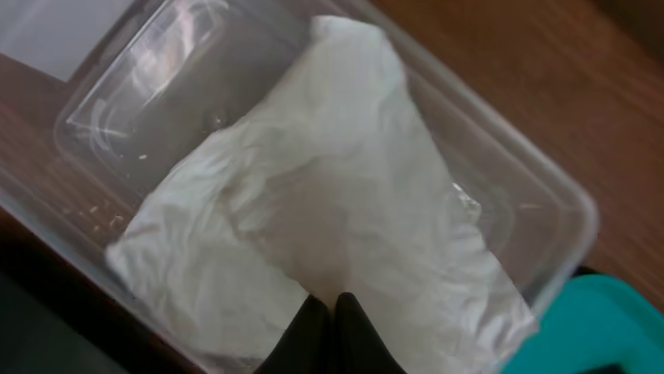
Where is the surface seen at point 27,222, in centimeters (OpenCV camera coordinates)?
(-24.2, 2.7, 26.5)

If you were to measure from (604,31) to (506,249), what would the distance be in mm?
203

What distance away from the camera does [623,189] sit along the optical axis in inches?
11.14

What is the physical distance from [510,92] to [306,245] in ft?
0.83

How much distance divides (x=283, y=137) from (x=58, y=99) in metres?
0.26

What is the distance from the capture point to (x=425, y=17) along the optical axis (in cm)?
28.0

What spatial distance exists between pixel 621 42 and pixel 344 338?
0.36 metres

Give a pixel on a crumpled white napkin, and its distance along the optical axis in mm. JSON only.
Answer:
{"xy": [342, 187], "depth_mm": 112}

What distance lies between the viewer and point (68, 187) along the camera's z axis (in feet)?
0.87

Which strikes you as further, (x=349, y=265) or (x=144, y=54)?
(x=144, y=54)

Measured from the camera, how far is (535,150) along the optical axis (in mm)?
281

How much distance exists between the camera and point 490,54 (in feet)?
0.92

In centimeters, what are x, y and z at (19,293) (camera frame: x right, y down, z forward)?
(-24.7, 8.3, 26.3)

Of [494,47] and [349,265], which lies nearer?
[349,265]

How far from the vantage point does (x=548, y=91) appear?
28.3 cm

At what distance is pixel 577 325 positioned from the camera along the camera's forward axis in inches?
10.87

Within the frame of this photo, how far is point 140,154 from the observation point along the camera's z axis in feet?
0.88

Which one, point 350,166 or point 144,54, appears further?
point 144,54

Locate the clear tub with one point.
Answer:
[177,62]
